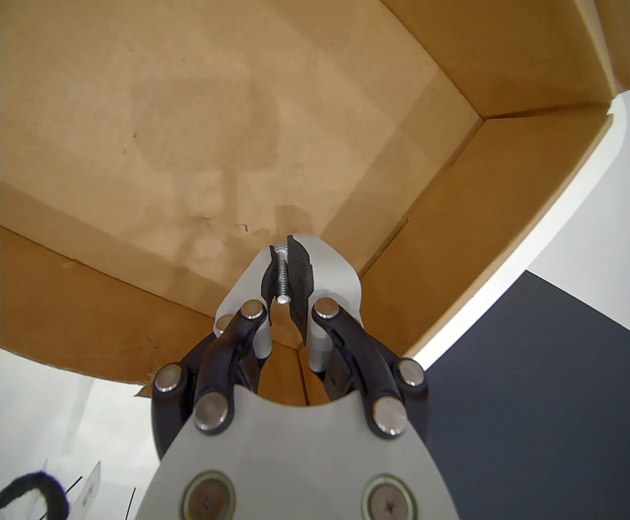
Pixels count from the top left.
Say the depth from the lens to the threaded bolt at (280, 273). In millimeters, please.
125 millimeters
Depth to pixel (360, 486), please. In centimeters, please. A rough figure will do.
5 centimeters
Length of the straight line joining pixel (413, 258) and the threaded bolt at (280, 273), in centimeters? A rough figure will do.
8 centimeters
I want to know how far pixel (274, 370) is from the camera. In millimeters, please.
160 millimeters
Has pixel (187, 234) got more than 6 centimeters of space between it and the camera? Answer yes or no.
yes
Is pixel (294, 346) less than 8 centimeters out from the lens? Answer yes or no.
no
